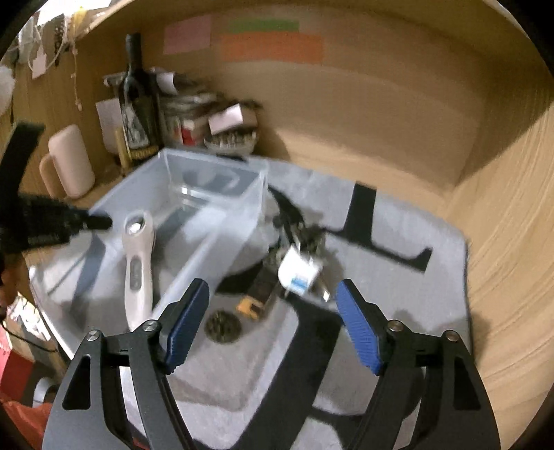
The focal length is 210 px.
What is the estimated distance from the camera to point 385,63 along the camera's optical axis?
239mm

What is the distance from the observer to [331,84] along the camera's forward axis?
30.7 centimetres

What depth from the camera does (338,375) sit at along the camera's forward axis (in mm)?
153

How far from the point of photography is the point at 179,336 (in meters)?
0.069

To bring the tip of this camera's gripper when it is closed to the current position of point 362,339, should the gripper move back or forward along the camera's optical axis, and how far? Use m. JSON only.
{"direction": "back", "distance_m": 0.054}

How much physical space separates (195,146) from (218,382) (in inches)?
15.32

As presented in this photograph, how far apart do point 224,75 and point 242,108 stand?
0.383ft

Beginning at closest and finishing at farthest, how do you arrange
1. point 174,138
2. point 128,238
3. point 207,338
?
point 207,338 → point 128,238 → point 174,138

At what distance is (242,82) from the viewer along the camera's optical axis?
361 mm

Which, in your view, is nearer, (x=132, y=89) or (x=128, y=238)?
(x=128, y=238)

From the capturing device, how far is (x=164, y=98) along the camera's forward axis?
1.060ft

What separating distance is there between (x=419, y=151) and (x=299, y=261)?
1.090 ft

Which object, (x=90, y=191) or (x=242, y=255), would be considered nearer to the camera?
(x=242, y=255)

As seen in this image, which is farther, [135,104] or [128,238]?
[135,104]

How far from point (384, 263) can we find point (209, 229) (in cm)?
23.2

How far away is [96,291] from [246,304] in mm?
189

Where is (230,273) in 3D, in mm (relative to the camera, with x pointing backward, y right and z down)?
(-228, -44, 48)

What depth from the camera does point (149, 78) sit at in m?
0.258

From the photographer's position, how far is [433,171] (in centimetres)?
31.8

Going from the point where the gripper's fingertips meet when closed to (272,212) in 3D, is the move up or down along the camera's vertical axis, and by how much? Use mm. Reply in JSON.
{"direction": "up", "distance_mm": 61}

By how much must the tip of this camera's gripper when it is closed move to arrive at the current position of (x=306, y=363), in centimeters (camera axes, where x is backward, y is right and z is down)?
(-3.4, 3.1, 8.3)

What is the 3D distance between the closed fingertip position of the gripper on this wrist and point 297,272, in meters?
0.057

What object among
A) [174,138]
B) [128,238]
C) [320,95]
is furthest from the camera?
[174,138]

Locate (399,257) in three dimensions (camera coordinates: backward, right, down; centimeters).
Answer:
(-25.3, 17.5, 3.8)

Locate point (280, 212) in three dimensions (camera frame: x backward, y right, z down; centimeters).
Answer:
(-30.3, 1.4, -2.4)

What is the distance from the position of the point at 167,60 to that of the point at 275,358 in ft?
2.063

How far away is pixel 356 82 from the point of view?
0.940 ft
